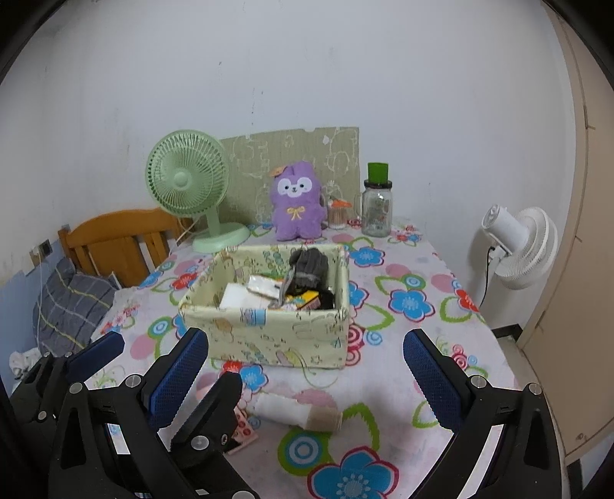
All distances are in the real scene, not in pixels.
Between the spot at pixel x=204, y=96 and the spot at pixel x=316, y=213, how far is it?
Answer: About 505 mm
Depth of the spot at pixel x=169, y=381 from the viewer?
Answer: About 69 mm
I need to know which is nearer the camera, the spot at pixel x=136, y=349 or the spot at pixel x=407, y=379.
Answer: The spot at pixel x=407, y=379
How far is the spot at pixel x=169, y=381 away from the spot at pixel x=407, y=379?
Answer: About 264 mm
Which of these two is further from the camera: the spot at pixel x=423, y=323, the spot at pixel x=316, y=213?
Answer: The spot at pixel x=316, y=213
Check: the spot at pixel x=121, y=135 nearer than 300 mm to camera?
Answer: No
